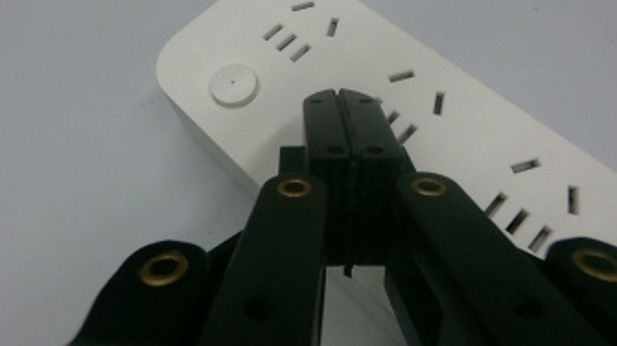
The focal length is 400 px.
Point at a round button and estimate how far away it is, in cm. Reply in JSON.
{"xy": [234, 80], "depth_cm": 12.2}
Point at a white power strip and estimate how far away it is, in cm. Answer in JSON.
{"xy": [288, 39], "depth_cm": 13.0}
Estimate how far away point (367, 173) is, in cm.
8.0
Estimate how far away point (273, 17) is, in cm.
13.3
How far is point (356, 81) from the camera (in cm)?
12.0
